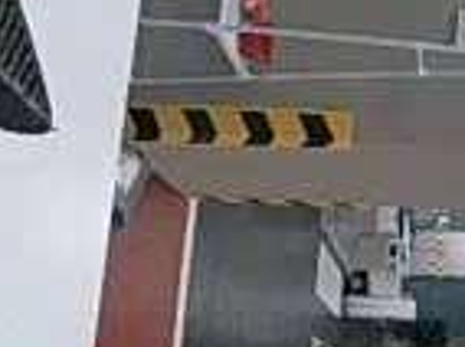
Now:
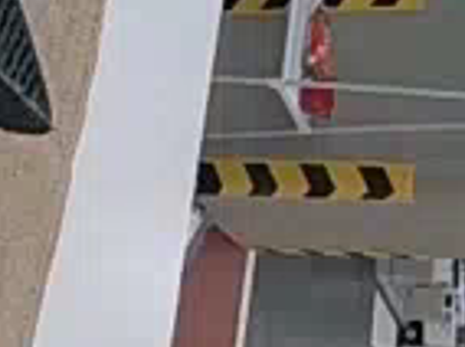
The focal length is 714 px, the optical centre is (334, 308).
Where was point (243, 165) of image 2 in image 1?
[182, 111]
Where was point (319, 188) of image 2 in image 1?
[258, 135]
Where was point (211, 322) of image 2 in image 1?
[152, 271]
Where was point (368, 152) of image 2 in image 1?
[307, 99]
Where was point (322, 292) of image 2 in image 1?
[266, 242]
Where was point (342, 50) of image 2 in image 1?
out of view
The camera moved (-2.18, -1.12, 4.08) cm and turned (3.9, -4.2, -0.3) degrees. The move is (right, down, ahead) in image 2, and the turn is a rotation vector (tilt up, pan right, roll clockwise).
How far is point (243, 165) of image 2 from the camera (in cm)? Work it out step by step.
Match in image 1: (182, 111)
Lens distortion: small
Without the rotation = (182, 111) rotated by (-3.9, 4.2, 0.3) degrees = (239, 164)
Disparity in x = 239 - 243 = -4 px, too small to triangulate
Depth: about 230.4 cm
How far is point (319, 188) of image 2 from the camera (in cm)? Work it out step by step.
Match in image 1: (258, 135)
Lens distortion: small
Without the rotation = (258, 135) rotated by (-3.9, 4.2, 0.3) degrees = (312, 186)
Disparity in x = 312 - 319 = -7 px, too small to triangulate
Depth: about 227.5 cm
